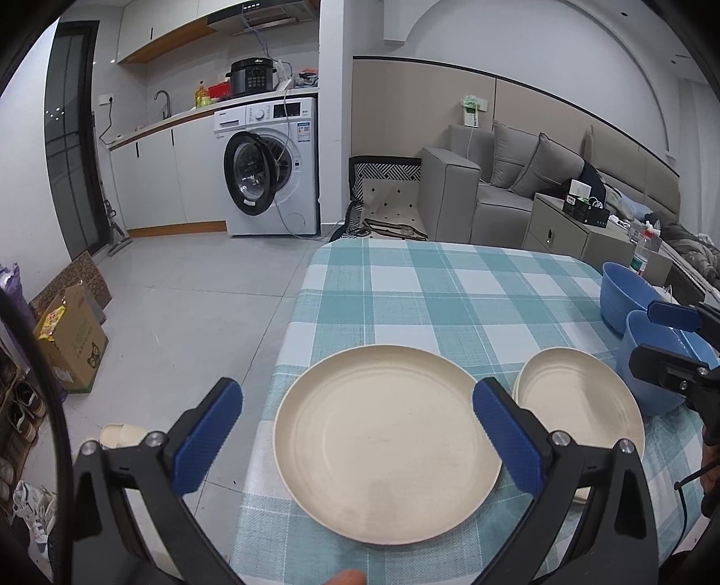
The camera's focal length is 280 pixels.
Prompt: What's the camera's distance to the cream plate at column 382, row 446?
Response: About 8.5 in.

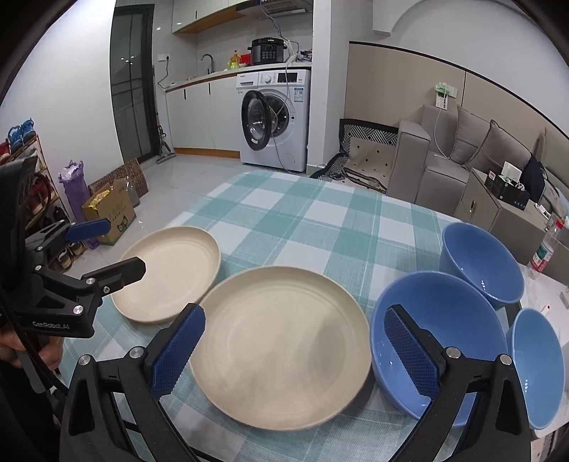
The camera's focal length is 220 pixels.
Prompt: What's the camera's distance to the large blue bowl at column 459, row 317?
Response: About 7.6 in.

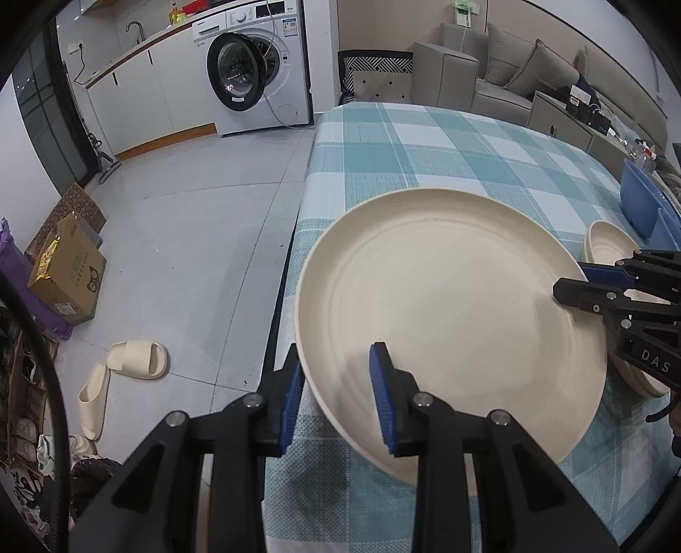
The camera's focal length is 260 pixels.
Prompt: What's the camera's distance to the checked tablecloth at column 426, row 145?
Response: About 11.3 in.

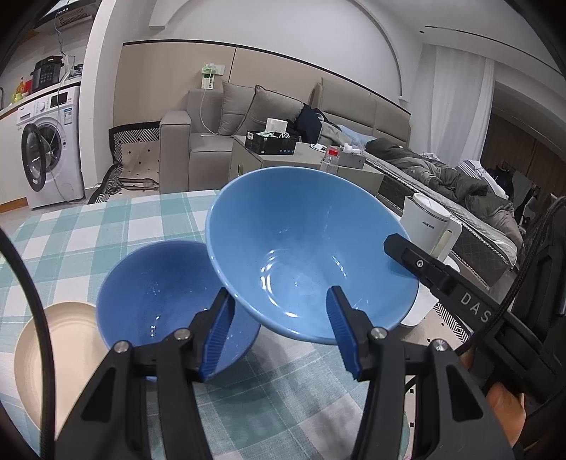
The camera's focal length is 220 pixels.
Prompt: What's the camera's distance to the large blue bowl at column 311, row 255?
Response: About 8.6 in.

